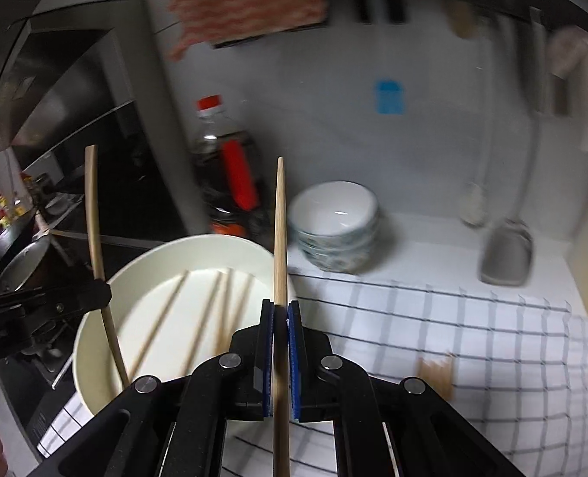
the spot at pixel (258, 387) camera distance = 68 millimeters
lens-to-spot at pixel (226, 456) distance = 197 millimeters
farther item, the spot at pixel (461, 176) vs the spot at pixel (463, 74) = the spot at pixel (461, 176)
depth of the spot at pixel (323, 107) = 332 millimeters
camera-to-spot at pixel (241, 153) distance = 315 millimeters
the spot at pixel (206, 276) ↔ the spot at pixel (241, 153) distance = 185 millimeters
